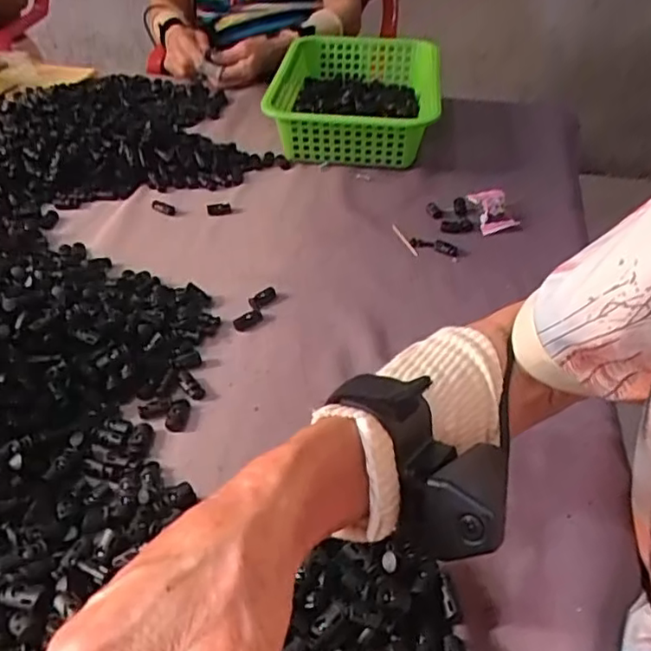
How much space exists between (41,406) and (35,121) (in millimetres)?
466

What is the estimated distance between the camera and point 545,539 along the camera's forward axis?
415mm

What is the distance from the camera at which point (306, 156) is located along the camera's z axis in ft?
2.63

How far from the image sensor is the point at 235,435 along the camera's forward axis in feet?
1.58

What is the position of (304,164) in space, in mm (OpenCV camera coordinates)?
(-28, -211, 805)

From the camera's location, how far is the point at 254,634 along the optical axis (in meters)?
0.18

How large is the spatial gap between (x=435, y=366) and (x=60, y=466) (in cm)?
28.5

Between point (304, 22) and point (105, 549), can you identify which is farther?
point (304, 22)

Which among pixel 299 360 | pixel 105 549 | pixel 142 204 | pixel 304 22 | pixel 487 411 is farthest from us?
pixel 304 22

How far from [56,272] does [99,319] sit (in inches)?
3.89

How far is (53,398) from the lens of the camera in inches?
18.51

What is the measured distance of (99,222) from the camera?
703 mm

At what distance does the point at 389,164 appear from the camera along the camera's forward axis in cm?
79.9

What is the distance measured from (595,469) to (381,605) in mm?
204

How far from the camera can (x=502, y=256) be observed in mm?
665

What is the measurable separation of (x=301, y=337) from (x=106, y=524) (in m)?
0.24

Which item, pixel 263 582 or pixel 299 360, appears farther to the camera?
pixel 299 360

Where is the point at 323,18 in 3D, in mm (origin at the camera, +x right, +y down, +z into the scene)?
(-4, -555, 1114)

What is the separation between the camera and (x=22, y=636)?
0.32m

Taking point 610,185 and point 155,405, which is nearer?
point 155,405

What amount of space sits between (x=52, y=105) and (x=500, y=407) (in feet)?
2.36

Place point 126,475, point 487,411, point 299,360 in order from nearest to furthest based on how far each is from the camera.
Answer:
point 487,411
point 126,475
point 299,360

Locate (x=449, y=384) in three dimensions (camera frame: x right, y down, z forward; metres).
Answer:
(0.063, 0.030, 0.313)
